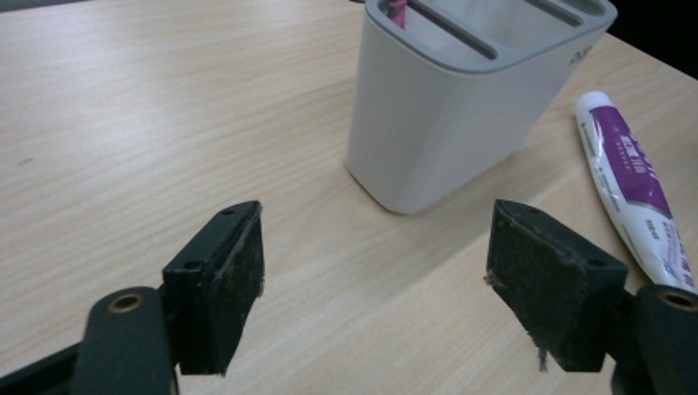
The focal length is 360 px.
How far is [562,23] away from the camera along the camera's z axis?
0.667 feet

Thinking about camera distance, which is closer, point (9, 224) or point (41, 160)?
point (9, 224)

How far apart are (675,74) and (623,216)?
323 mm

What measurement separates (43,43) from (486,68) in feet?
1.16

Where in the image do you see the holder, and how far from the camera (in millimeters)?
(460, 106), 167 millimeters

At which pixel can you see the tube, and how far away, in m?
(629,186), 0.257 m

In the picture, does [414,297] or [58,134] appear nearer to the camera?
[414,297]

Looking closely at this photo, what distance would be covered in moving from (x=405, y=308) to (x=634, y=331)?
0.14 metres

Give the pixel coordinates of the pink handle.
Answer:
[397,10]

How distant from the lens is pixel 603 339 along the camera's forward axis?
6.8cm

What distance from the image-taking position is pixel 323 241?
0.714 feet

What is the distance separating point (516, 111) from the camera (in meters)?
0.21

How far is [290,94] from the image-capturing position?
30.1cm

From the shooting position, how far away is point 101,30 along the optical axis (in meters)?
0.32

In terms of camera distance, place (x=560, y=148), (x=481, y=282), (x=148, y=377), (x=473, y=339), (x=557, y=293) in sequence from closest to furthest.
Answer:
(x=148, y=377) → (x=557, y=293) → (x=473, y=339) → (x=481, y=282) → (x=560, y=148)

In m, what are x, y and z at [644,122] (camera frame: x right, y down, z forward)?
(0.298, -0.076, 0.357)

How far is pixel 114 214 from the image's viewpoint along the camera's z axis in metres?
0.21

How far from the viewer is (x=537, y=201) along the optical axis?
0.873 feet

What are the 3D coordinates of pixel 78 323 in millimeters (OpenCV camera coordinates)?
(-130, 60, 169)

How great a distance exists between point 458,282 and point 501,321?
0.03 m
